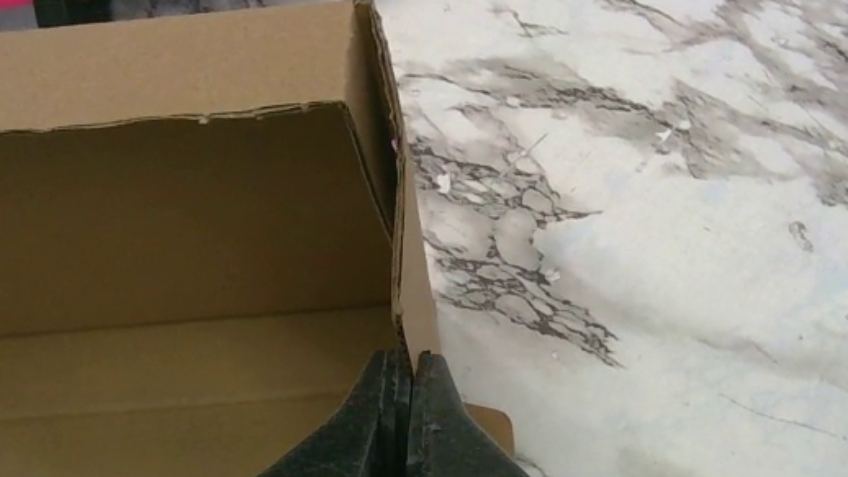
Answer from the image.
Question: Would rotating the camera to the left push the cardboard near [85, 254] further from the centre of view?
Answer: No.

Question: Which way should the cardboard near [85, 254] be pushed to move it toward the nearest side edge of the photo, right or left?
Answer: Left.

